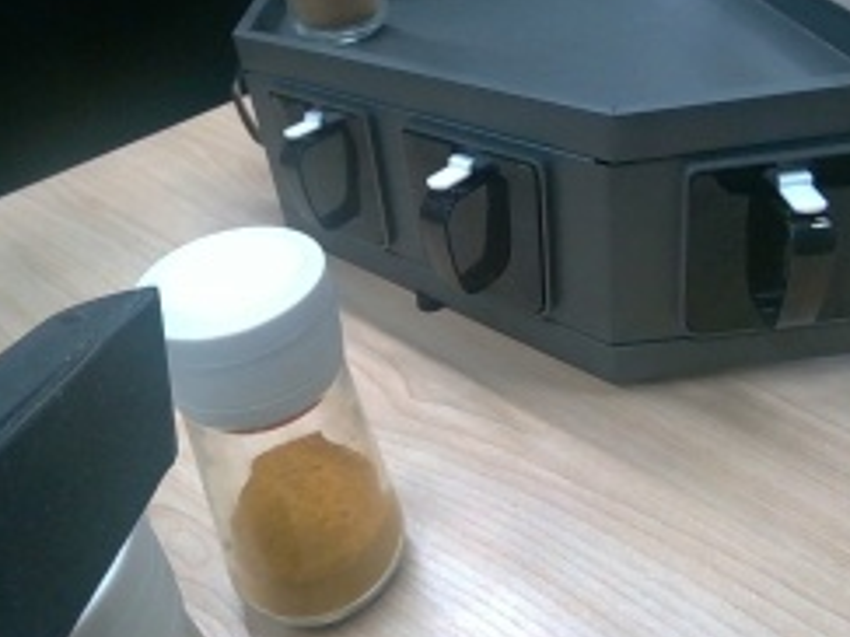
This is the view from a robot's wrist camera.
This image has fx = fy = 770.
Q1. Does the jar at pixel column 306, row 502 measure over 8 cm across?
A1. No

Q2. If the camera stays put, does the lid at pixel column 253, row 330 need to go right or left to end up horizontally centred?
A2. Right

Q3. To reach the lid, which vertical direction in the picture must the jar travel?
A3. Up

